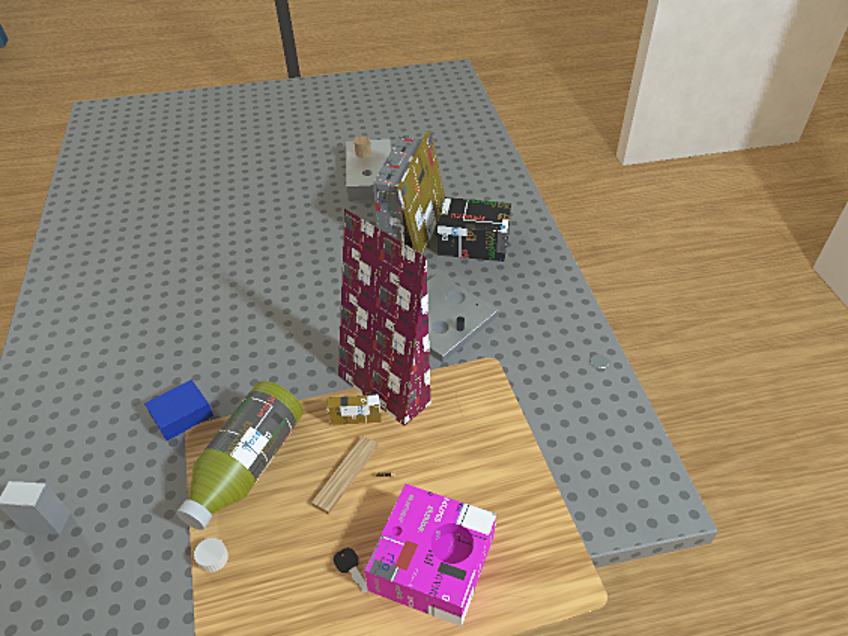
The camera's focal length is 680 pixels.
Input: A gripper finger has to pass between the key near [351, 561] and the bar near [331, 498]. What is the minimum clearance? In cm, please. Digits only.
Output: 4.2
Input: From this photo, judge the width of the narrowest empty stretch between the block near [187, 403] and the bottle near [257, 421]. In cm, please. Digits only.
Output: 4.4
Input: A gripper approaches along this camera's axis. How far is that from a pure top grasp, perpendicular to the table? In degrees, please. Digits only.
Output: 45
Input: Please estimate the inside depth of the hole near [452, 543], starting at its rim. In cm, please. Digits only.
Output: 2.0
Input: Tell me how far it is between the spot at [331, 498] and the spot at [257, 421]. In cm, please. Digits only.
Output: 10.6
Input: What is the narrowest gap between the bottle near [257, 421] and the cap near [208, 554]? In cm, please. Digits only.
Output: 0.9
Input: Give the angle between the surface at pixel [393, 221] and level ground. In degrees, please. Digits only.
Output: 90
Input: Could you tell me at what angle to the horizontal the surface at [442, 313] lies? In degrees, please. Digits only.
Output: 1
